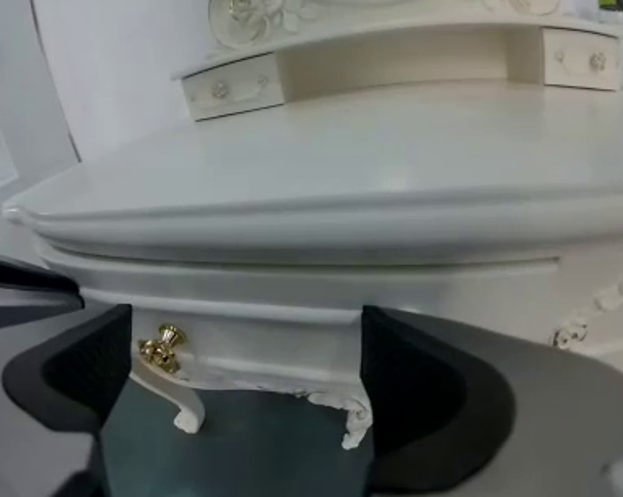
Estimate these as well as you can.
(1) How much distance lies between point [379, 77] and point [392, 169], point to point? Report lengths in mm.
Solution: 347 millimeters.
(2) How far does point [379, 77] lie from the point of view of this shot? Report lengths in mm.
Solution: 351 millimeters.
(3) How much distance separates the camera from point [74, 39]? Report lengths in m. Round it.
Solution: 0.32 meters.
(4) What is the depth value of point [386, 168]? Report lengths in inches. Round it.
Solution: 5 inches.
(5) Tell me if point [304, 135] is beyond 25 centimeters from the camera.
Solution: No.
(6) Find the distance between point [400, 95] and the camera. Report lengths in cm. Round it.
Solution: 20 centimeters.
